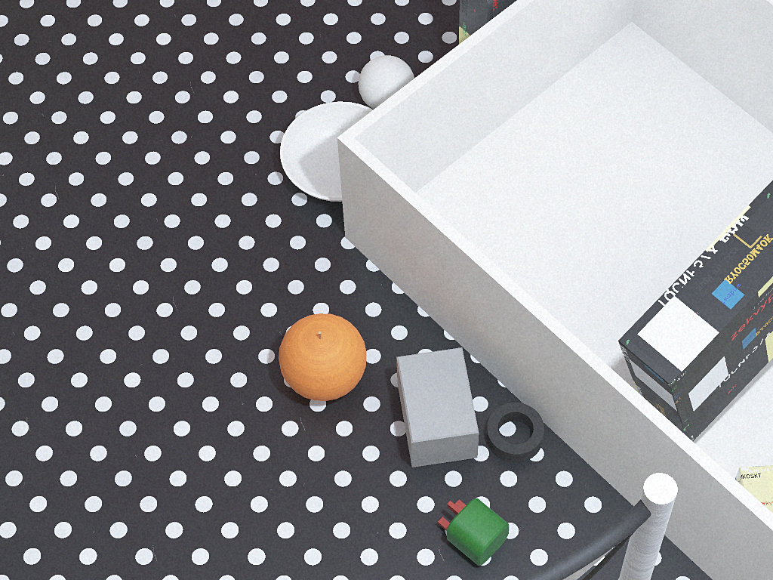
Prompt: How far away does the charger near [475, 529] sit from the point where this was shot (meters)? A rough figure will do.
Response: 1.5

Prompt: How far away from the viewer does the block near [437, 407] sit (meters)? A rough figure will do.
Response: 1.5

Prompt: How far is the ball near [383, 79] from where the picture was taken (meters)? A rough figure will do.
Response: 1.7

Prompt: If I'm looking through this camera, how far away is the spot at pixel [500, 422] (meters)? A rough figure will do.
Response: 1.6

Prompt: If I drew a straight line from the charger near [475, 529] to the block near [437, 407], how long would it be (meters)? A rough figure will do.
Response: 0.1

Prompt: Compared with the spot at pixel [327, 292], is the spot at pixel [691, 350] closer to the camera? Yes or no?
Response: Yes

Prompt: Give the depth of the spot at pixel [339, 421] relative to the camera. Answer in meters. A rough figure will do.
Response: 1.6

